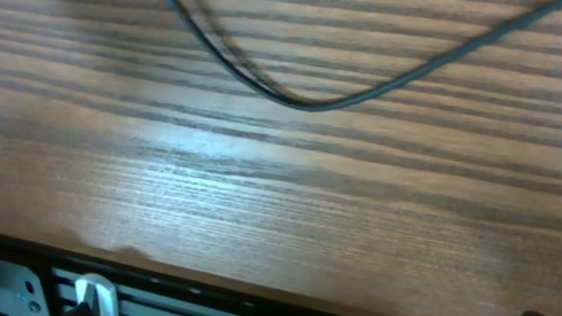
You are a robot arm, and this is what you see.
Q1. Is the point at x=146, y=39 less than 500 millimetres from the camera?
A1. yes

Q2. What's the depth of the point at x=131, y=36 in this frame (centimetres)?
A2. about 22.7 centimetres

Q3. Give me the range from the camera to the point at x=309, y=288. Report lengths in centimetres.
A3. about 25.8 centimetres

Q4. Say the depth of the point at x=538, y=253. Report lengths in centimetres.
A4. about 20.5 centimetres

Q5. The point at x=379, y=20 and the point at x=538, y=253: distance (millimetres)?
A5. about 137 millimetres

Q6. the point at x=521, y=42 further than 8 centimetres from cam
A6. yes

